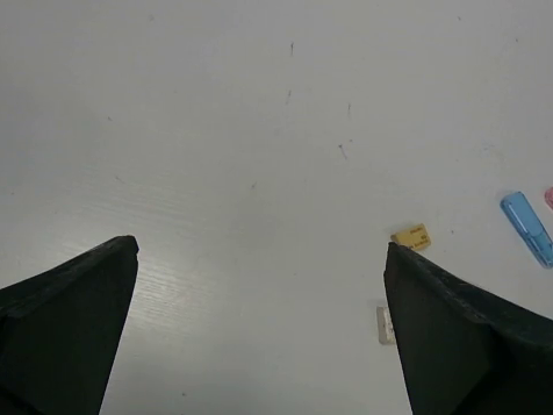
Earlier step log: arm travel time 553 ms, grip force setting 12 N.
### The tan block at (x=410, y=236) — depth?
428 mm.

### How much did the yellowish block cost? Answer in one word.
Unknown

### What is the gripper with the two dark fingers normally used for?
It is normally used for grasping and picking up objects.

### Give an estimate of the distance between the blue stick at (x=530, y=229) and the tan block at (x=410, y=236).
140 mm.

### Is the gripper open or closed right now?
The gripper is open, with a wide gap between its two dark fingers.

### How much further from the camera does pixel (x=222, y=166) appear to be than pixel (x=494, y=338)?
338 mm.

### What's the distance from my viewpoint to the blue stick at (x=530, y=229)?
465 mm.

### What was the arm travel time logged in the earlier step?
The logged arm travel time was 553 ms.

